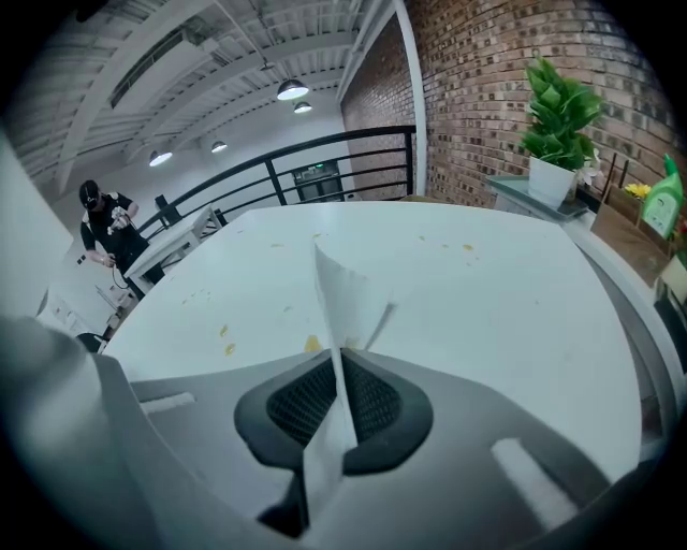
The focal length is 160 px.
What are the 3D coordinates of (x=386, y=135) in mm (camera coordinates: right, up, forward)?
(683, 1932, 1955)

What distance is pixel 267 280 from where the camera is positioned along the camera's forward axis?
184mm

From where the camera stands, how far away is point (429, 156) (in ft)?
4.11

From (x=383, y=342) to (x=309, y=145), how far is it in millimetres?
1620

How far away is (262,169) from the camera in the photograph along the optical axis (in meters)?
4.16

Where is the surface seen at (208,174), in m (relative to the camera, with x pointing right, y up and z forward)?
(-4.365, 3.063, 4.040)

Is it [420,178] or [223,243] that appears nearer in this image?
[223,243]

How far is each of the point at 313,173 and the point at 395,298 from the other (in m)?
6.39

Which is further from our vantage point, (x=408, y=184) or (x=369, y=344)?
(x=408, y=184)

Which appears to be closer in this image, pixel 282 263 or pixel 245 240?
pixel 282 263

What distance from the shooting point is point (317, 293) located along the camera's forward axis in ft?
0.50

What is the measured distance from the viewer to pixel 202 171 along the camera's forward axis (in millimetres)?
3843

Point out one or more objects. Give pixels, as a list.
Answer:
- tissue (341, 301)

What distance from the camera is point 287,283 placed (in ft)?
0.57

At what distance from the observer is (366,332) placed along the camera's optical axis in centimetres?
12.1

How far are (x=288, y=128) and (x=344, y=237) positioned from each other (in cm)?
591.0

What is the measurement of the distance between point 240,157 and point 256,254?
603.2 cm

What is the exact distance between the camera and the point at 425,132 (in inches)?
41.24
